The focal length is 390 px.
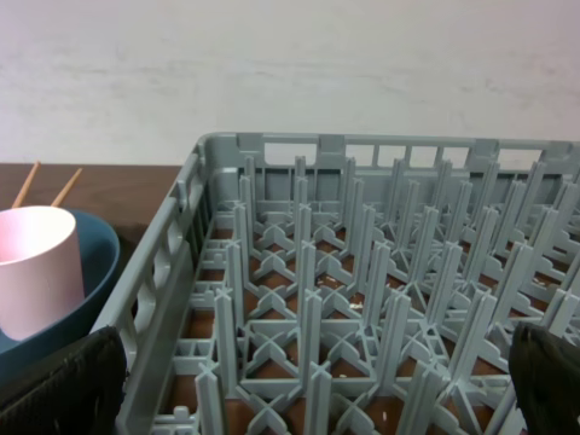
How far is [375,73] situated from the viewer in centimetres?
53.7

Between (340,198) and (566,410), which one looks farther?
(340,198)

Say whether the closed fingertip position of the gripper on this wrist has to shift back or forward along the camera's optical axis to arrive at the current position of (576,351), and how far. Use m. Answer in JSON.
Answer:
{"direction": "back", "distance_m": 0.021}

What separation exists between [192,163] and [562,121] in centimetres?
54.4

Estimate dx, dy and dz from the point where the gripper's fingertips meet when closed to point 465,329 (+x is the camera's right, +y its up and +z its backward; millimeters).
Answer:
(108, -37, -150)

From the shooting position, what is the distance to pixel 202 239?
0.391 meters

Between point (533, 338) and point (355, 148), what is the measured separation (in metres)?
0.407

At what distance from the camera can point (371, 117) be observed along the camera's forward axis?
0.568 meters

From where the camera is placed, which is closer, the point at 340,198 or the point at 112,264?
the point at 112,264

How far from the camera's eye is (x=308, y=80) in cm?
54.4

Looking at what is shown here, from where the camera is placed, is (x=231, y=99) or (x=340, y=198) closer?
(x=340, y=198)

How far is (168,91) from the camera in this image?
1.817ft

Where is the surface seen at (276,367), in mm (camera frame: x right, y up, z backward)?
(-10, -107, -280)

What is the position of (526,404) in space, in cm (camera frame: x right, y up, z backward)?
(5.4, -4.3, -8.6)

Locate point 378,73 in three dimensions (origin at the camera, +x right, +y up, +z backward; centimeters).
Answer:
(12.3, 20.1, -53.7)

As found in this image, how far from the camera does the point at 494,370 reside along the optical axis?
0.286m

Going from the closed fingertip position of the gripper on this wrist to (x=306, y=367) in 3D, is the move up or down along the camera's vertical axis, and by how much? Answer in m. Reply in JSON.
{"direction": "down", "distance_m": 0.062}

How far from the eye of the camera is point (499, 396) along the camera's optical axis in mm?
248

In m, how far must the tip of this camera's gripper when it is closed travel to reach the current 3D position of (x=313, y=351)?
0.159

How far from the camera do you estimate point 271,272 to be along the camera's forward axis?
379 mm

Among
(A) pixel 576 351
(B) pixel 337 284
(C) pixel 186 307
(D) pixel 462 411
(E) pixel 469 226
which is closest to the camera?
(A) pixel 576 351

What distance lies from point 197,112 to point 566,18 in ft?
1.699

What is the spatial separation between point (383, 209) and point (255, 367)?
0.249 meters

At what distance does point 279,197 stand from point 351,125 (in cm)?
19.4

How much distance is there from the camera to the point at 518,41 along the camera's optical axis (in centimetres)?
51.4

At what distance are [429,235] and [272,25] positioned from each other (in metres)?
0.354

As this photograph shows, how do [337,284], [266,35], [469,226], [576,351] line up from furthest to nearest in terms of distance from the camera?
1. [266,35]
2. [469,226]
3. [337,284]
4. [576,351]
